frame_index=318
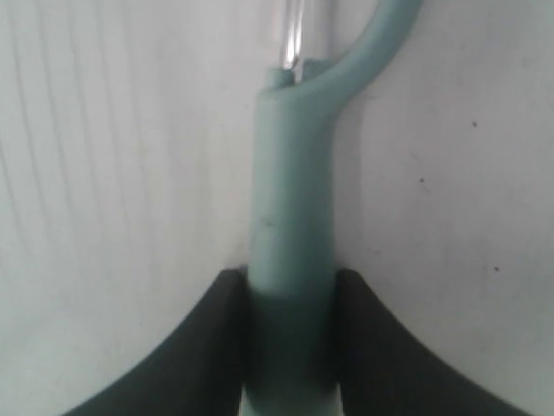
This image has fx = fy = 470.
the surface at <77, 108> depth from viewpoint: 0.107 metres
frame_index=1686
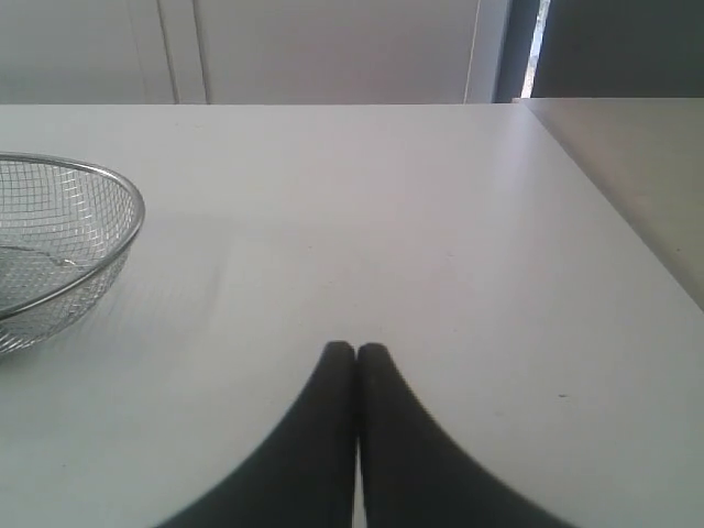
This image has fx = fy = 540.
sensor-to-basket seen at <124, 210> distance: 0.376 metres
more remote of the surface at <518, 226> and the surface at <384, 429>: The surface at <518, 226>
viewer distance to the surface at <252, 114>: 0.690 metres
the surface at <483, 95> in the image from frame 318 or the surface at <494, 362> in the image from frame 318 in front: The surface at <483, 95> in the image from frame 318
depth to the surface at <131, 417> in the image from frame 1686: 0.306 metres
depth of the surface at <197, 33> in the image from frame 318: 0.101 metres
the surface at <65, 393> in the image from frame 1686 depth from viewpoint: 0.319 metres
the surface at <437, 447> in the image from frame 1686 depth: 0.077 metres
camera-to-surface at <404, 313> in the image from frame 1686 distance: 0.384 metres
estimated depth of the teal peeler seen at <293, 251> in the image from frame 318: 0.108 metres
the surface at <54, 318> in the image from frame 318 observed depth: 0.124 metres
